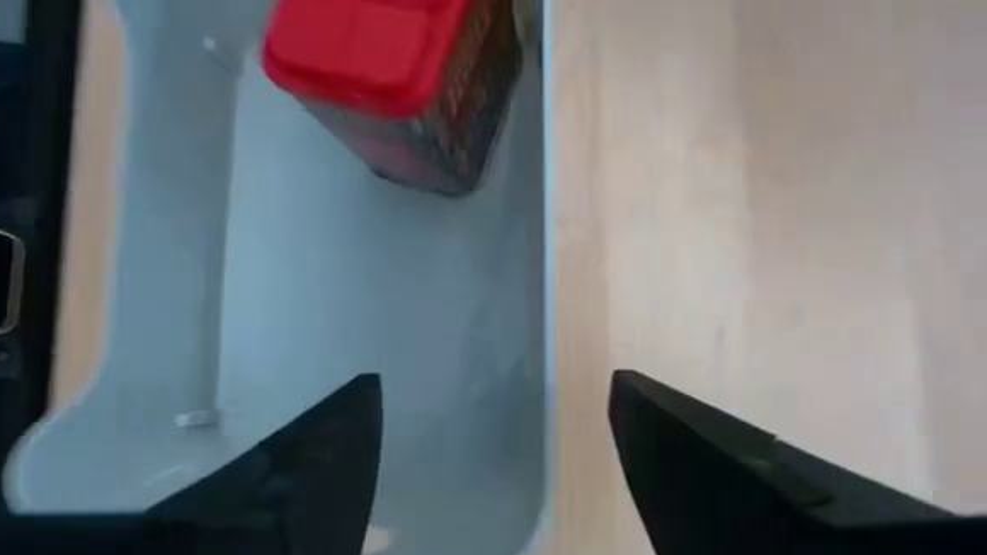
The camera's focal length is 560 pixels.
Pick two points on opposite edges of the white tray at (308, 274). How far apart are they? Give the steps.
Real size ≈ 14.9 cm
Edges: (115, 247), (546, 341)
Size in pixels = √((546 − 115)² + (341 − 247)²) = 441 px
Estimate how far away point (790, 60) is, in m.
0.192
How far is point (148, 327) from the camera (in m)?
0.193
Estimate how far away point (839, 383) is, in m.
0.179
